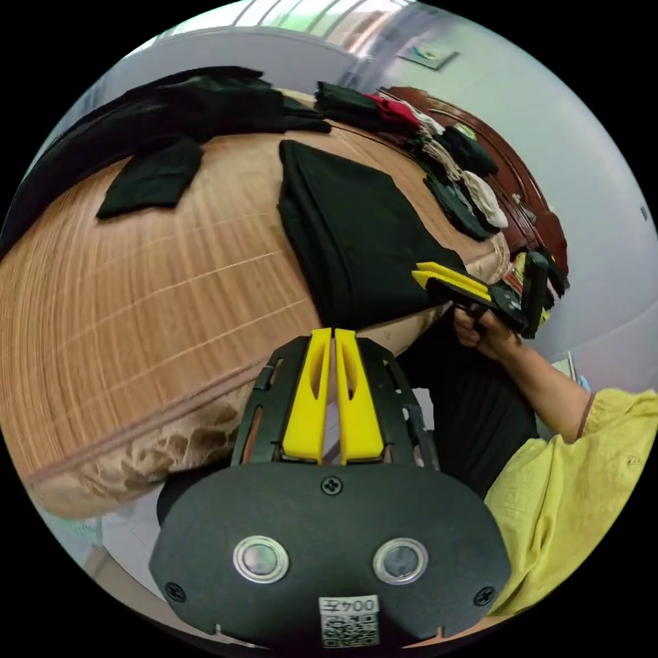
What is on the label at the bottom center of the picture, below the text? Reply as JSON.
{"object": "QR code"}

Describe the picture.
A person in a yellow top holds a gripper with yellow jaws beside a bed with dark folded clothes on it, while another such gripper is in the foreground.

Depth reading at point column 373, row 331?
About 24.4 centimetres

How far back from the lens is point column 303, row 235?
About 19.4 centimetres

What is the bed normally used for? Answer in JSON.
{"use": "sleeping"}

